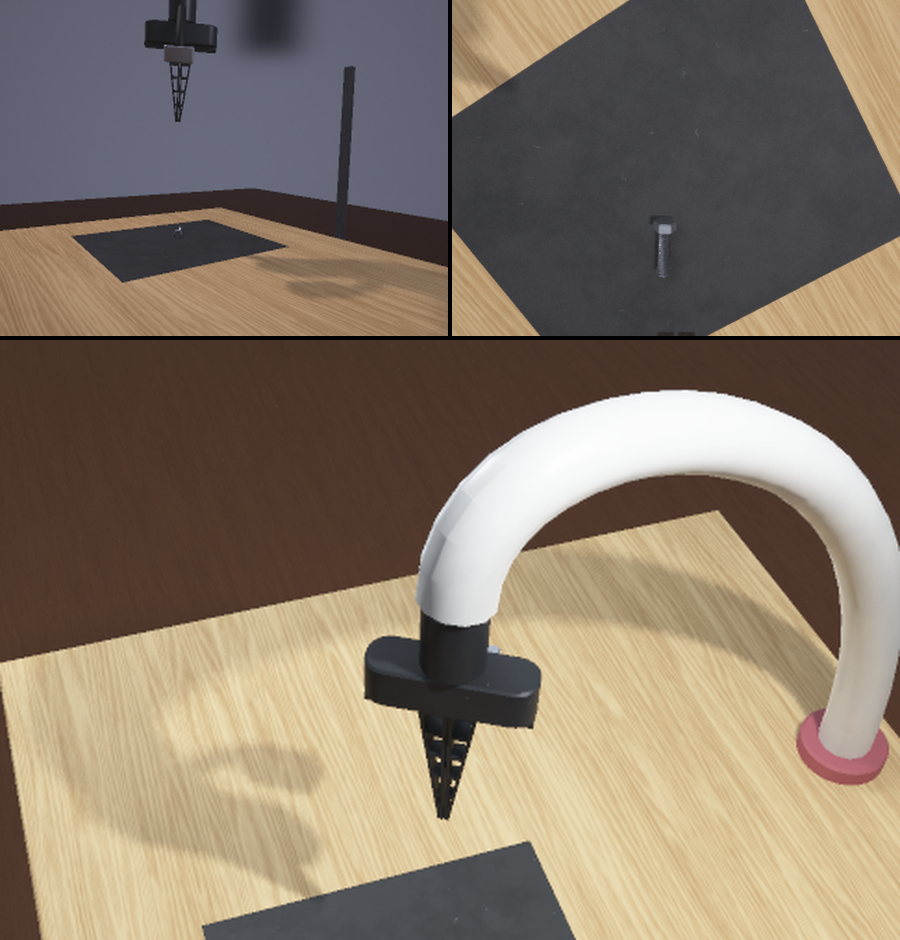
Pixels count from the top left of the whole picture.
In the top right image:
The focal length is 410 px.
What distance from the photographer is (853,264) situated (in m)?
0.340

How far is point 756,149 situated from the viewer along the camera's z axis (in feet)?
1.018

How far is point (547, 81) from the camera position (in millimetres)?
293

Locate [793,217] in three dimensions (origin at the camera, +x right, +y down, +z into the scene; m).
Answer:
(0.093, 0.039, 0.327)

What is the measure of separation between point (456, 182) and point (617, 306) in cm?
16.3

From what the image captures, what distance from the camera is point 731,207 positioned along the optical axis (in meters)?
0.323

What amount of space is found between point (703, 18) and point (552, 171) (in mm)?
159

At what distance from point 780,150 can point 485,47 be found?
22.7 centimetres

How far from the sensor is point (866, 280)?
0.344 m

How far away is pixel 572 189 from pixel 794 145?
0.173 meters

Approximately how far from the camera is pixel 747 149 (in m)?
0.310

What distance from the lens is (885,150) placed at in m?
0.313

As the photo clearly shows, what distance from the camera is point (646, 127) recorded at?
0.304 meters

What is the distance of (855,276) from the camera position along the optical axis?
0.343 meters

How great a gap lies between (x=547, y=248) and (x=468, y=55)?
15.6 centimetres

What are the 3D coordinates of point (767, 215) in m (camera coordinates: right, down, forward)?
(0.072, 0.037, 0.325)

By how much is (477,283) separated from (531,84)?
0.172 meters

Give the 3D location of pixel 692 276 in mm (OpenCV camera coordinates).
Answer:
(13, 89, 339)
